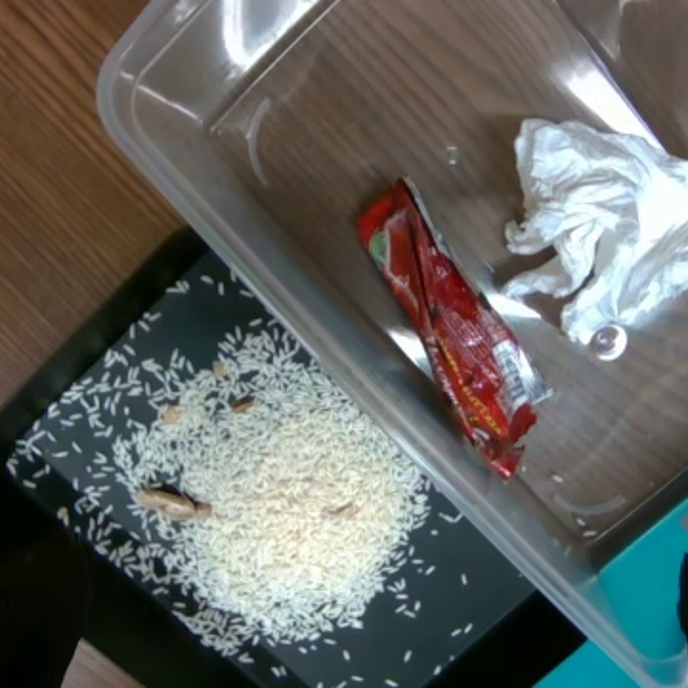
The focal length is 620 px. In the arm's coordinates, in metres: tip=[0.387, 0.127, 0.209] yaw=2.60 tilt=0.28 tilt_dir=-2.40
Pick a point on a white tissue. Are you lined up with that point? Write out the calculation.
White tissue: pixel (635, 220)
Going straight down, the gripper lands at: (358, 377)
Error right in the picture ≈ 0.111 m
Error up in the picture ≈ 0.055 m
Picture right, in the arm's axes = (cos(yaw), sin(yaw)) = (cos(2.60), sin(2.60)) = (-0.857, 0.516)
Picture up, in the arm's axes = (-sin(yaw), cos(yaw)) = (-0.516, -0.857)
Move = error right × picture right + error up × picture up = 0.111 × (-0.857, 0.516) + 0.055 × (-0.516, -0.857) = (-0.124, 0.010) m
Target = tip + move = (0.387, 0.127) + (-0.124, 0.010) = (0.263, 0.137) m
Length of the move = √((-0.124)² + 0.010²) = 0.124 m
Lined up (within 0.02 m)? 0.124 ≥ 0.02, so no
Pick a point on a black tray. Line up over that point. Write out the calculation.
Black tray: pixel (524, 639)
Going straight down, the gripper lands at: (358, 377)
Error right in the picture ≈ 0.092 m
Error up in the picture ≈ -0.164 m
Picture right, in the arm's axes = (cos(yaw), sin(yaw)) = (cos(2.60), sin(2.60)) = (-0.857, 0.516)
Picture up, in the arm's axes = (-sin(yaw), cos(yaw)) = (-0.516, -0.857)
Move = error right × picture right + error up × picture up = 0.092 × (-0.857, 0.516) + (-0.164) × (-0.516, -0.857) = (0.006, 0.188) m
Target = tip + move = (0.387, 0.127) + (0.006, 0.188) = (0.393, 0.315) m
Length of the move = √(0.006² + 0.188²) = 0.188 m
Lined up to begin with (within 0.02 m)? 0.188 ≥ 0.02, so no
